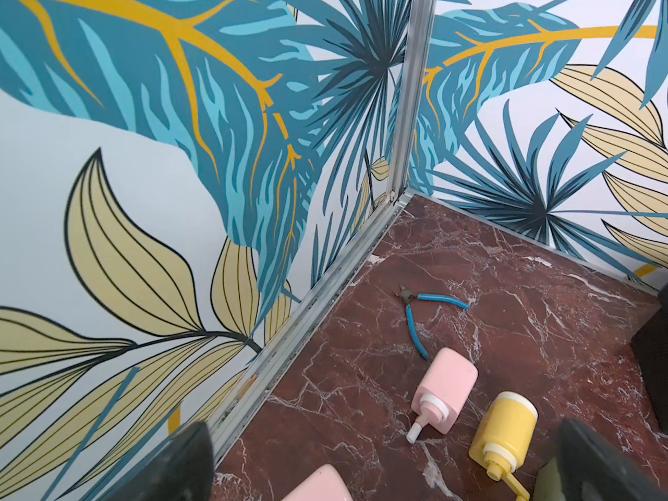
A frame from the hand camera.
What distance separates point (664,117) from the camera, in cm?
45.3 centimeters
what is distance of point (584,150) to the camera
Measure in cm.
54.1 centimeters
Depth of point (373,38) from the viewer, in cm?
48.4 centimeters
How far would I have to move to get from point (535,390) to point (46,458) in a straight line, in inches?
21.2 inches
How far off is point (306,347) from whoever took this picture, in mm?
526 millimeters
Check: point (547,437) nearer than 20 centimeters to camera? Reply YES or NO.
NO
